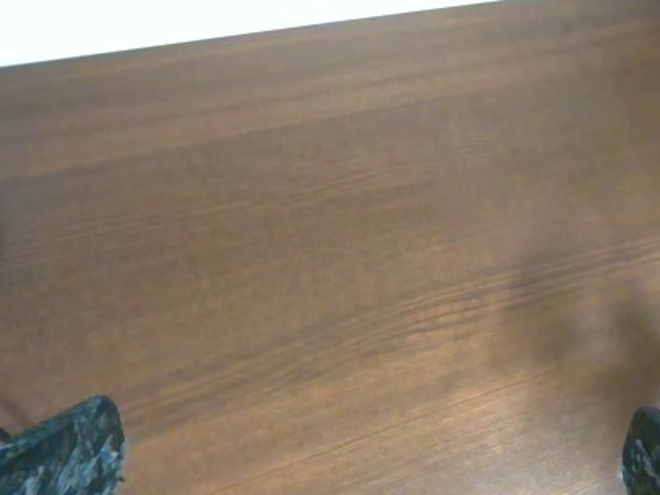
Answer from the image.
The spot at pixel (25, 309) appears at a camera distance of 479 millimetres.
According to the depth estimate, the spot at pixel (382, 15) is 681 millimetres from the camera.
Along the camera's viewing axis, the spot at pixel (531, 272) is 529 millimetres out.
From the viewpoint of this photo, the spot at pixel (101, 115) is 576 millimetres away.
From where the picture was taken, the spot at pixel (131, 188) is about 541 millimetres away.
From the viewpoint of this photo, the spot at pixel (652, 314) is 517 millimetres away.
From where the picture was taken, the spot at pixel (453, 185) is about 571 millimetres away.
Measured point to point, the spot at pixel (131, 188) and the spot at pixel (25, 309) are 144 millimetres apart.
